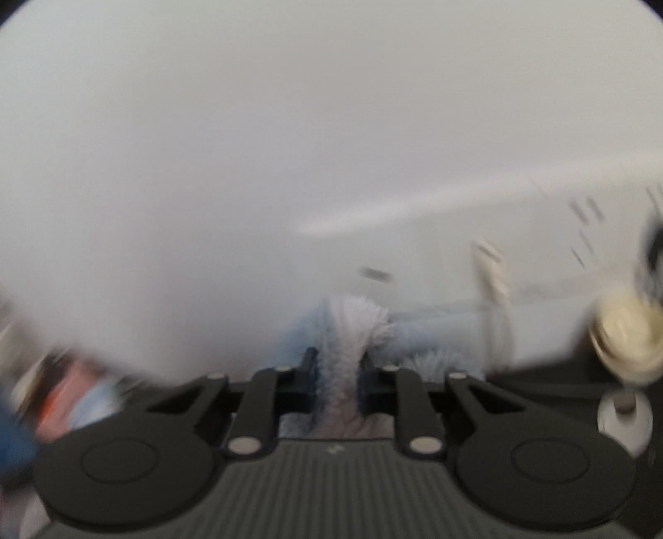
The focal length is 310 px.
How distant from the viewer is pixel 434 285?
0.229 meters

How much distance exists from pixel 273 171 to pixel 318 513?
209 millimetres

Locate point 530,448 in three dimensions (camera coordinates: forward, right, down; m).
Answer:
(0.048, 0.040, 0.034)

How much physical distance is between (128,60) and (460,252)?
0.306 meters

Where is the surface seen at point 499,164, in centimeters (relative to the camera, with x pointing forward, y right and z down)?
(17.6, 11.1, -7.9)

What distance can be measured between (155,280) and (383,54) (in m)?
0.300

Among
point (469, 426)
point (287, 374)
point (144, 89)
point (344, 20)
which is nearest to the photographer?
point (469, 426)

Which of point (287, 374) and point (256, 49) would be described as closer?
point (287, 374)

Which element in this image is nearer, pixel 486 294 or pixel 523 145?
pixel 523 145

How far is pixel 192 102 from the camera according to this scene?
18.0 centimetres

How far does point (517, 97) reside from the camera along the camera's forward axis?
0.145 meters

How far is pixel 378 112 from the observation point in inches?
6.76

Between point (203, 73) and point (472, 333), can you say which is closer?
point (203, 73)

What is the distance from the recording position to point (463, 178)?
0.187m

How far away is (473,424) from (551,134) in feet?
0.650

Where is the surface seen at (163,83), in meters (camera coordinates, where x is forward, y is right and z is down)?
(0.170, -0.130, -0.151)

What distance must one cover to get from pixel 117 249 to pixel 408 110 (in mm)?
317

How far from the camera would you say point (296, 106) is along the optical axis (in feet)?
0.580

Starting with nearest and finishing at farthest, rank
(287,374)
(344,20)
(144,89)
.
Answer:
(287,374), (344,20), (144,89)

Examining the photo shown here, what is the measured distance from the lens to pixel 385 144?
18.4cm

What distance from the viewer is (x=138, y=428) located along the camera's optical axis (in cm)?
5.3

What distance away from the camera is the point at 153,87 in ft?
0.564

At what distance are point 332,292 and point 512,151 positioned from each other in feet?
0.589
